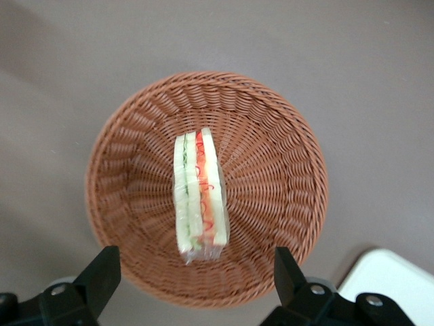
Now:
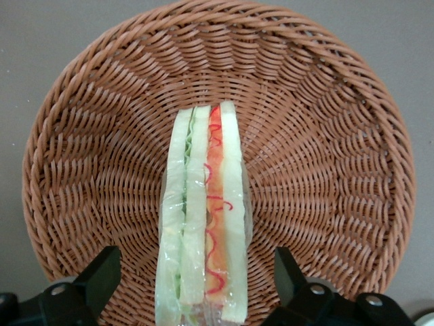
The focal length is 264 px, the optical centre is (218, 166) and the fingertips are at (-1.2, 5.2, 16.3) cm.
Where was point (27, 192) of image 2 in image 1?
[88, 199]
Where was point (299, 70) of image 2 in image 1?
[246, 104]
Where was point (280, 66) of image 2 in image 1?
[235, 102]
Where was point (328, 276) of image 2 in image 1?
[288, 231]
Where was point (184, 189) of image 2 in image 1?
[186, 181]
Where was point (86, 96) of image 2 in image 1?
[120, 136]
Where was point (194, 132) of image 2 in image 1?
[187, 148]
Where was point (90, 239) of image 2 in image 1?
[127, 228]
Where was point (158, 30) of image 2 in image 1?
[159, 93]
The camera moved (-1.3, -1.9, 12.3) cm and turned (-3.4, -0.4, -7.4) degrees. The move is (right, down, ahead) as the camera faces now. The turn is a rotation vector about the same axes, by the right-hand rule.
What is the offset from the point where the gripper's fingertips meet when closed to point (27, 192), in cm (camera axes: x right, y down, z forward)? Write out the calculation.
Match in image 1: (88, 199)
Lens distortion: small
Corrected for the turn = (88, 199) rotated by (3.4, 0.4, 7.4) degrees = (89, 166)
Parallax in x = 89 - 27 = 62 px
Pixels from centre = 89 - 218 = -129 px
Depth = (focal length × move right - pixels from centre × move ahead) / parallax = (264 × (-1.3) - (-129) × 12.3) / 62 = (-343.2 - (-1586.7)) / 62 = 1243.5 / 62 = 20.1 cm
Right of the camera ≈ -14.7 cm
Down from the camera ≈ 2.0 cm
From the fingertips = (right, down, depth) - fingertips = (-14.7, 2.0, 20.1) - (-1.2, 5.2, 16.3) = (-13.5, -3.2, 3.8) cm
Between the fingers? no
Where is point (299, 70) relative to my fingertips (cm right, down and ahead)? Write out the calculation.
Match in image 1: (246, 104)
Lens distortion: small
Corrected for the turn = (246, 104) rotated by (3.4, 0.4, 7.4) degrees = (257, 92)
Parallax in x = 257 - 299 = -42 px
Pixels from centre = 257 - 218 = 39 px
Depth = (focal length × move right - pixels from centre × move ahead) / parallax = (264 × (-1.3) - 39 × 12.3) / (-42) = (-343.2 - 479.7) / (-42) = -822.9 / (-42) = 19.6 cm
Right of the camera = (x - centre x) × depth / focal length = (299 - 218) × 19.6 / 264 = 6.0 cm
Down from the camera = (y - centre y) × depth / focal length = (70 - 166) × 19.6 / 264 = -7.1 cm
From the fingertips = (right, down, depth) - fingertips = (6.0, -7.1, 19.6) - (-1.2, 5.2, 16.3) = (7.2, -12.3, 3.3) cm
Between the fingers? no
